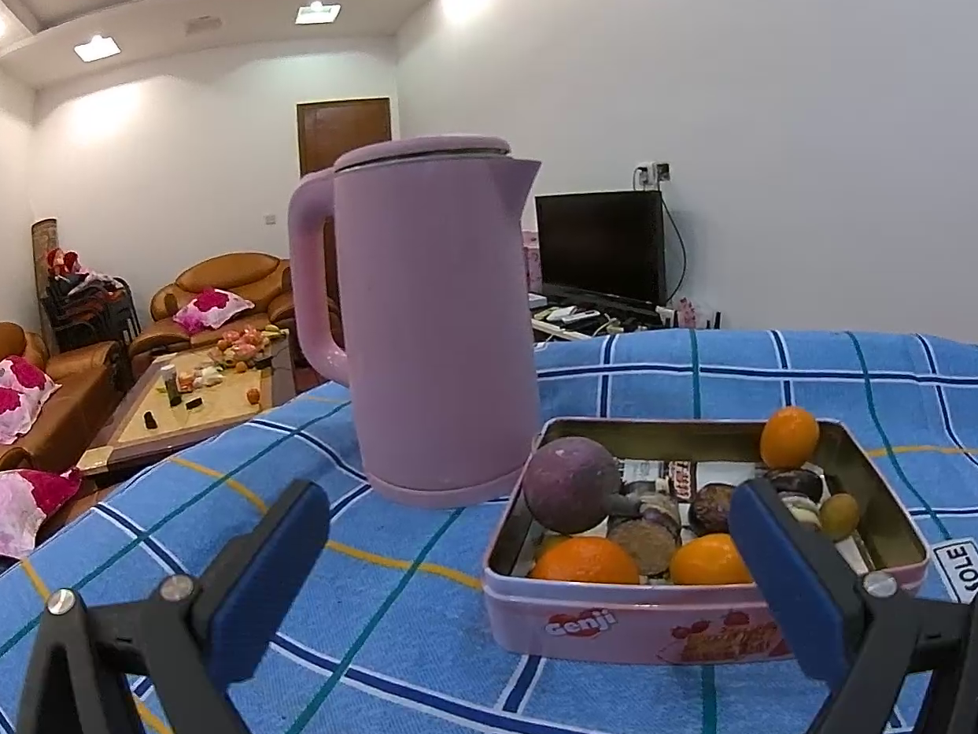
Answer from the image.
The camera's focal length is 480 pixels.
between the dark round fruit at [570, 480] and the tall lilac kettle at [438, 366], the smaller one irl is the dark round fruit.
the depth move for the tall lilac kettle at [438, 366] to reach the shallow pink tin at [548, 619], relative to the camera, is closer
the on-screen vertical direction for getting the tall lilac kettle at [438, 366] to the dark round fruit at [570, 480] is down
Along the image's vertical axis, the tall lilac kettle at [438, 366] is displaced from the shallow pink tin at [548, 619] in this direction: up.
